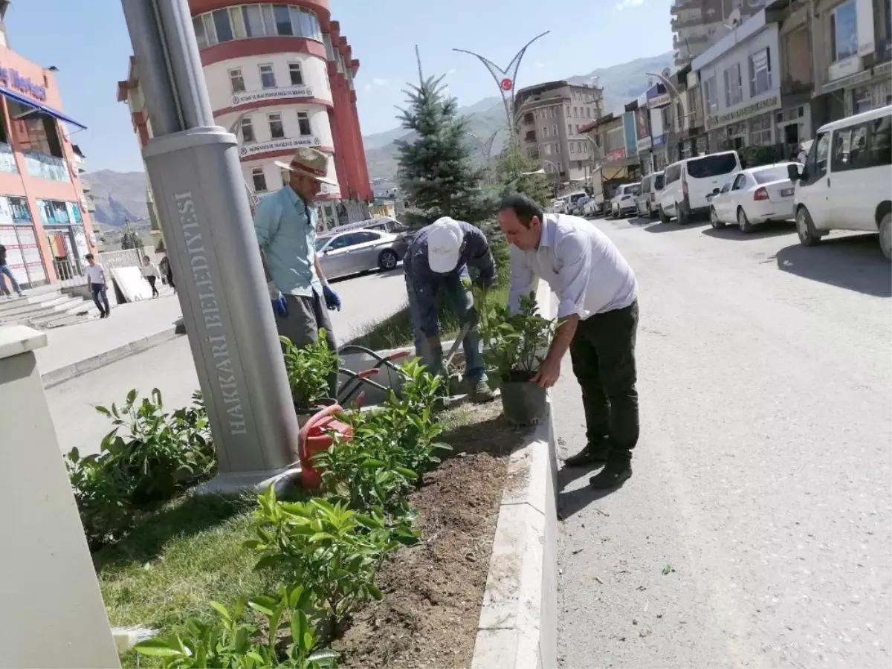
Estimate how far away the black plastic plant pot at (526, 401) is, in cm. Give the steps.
Edge pixels: (500, 395), (547, 395)
True size ≈ 27.1 cm
Size in the image = 547 − 500 = 47 px
Focal length ≈ 680 px
Depth = focal length × true size ÷ size in the image = 680 × 27.1 ÷ 47 = 392.1 cm
